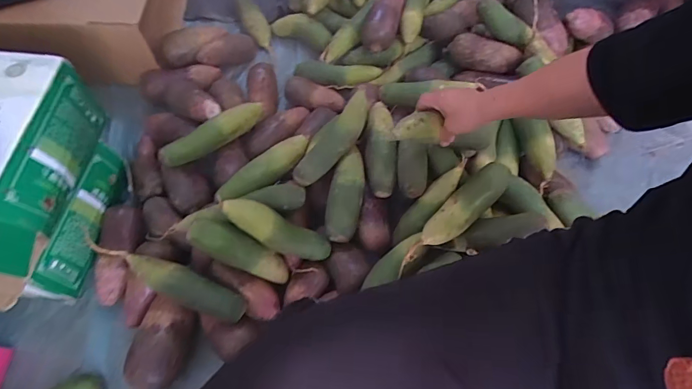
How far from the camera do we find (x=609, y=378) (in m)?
0.31

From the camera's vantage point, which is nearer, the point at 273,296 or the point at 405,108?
the point at 273,296

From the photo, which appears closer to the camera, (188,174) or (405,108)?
(188,174)

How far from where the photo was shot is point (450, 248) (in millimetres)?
694

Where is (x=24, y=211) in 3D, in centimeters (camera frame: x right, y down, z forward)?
(-43.1, 2.3, 52.4)

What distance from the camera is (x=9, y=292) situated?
56.5cm

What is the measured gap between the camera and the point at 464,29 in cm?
96.2

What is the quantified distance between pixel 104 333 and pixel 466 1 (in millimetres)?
1077

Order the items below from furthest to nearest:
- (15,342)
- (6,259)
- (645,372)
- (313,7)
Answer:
1. (313,7)
2. (15,342)
3. (6,259)
4. (645,372)

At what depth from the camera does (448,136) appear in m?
0.62

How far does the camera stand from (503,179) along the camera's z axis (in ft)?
2.19

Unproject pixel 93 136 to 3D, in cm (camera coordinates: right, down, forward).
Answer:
(-43.7, -10.0, 67.7)

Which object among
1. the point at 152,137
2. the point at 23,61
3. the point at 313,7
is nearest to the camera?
the point at 23,61

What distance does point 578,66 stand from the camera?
429 millimetres

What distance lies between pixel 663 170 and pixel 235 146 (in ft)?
2.96

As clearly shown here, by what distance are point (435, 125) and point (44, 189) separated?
59.1 centimetres

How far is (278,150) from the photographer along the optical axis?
2.380 ft

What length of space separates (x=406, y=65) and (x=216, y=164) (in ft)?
1.62

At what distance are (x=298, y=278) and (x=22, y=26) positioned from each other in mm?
732

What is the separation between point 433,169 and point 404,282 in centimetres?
39.3

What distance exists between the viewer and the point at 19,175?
52.2 cm

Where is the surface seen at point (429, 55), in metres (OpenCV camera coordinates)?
(0.203, -0.338, 0.950)

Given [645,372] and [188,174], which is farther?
[188,174]
